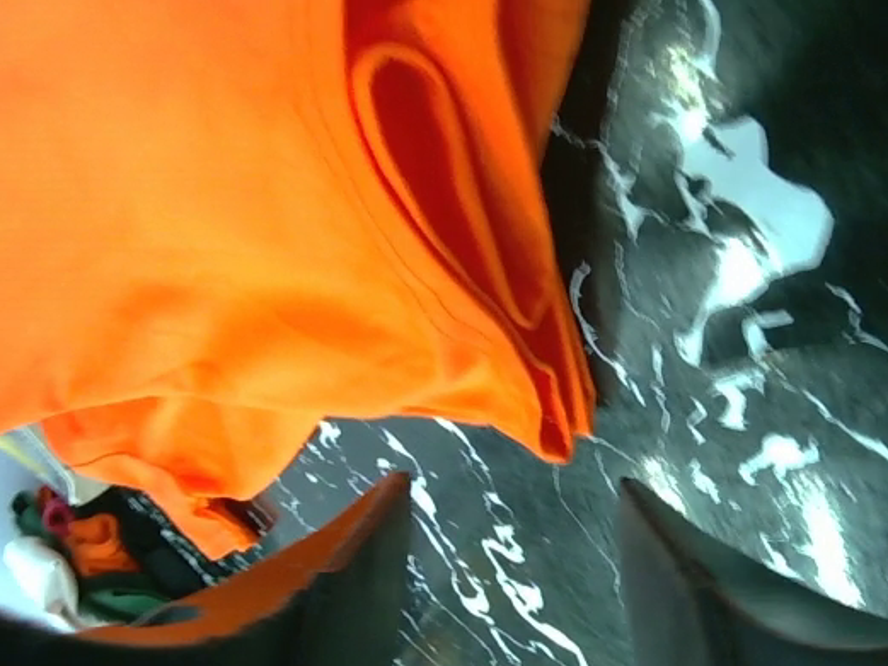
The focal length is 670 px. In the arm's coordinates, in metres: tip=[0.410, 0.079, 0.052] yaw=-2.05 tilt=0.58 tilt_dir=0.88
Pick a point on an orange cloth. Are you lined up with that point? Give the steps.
Orange cloth: pixel (201, 319)
Going straight down, the gripper lands at: (576, 410)
Error right in the picture ≈ -0.147 m
Error up in the picture ≈ -0.025 m (as if seen from straight overhead; perspective puts the point's pixel above the landing spot)
Picture right, in the arm's axes = (cos(yaw), sin(yaw)) = (cos(-2.05), sin(-2.05)) = (-0.461, -0.887)
Picture up, in the arm's axes = (-sin(yaw), cos(yaw)) = (0.887, -0.461)
Move = error right * picture right + error up * picture up = -0.147 * (-0.461, -0.887) + (-0.025) * (0.887, -0.461) = (0.046, 0.142) m
Target = tip + move = (0.410, 0.079) + (0.046, 0.142) = (0.456, 0.221) m
Length of the move = sqrt(0.046^2 + 0.142^2) = 0.149 m
Lined up (within 0.02 m)? 0.149 >= 0.02, so no
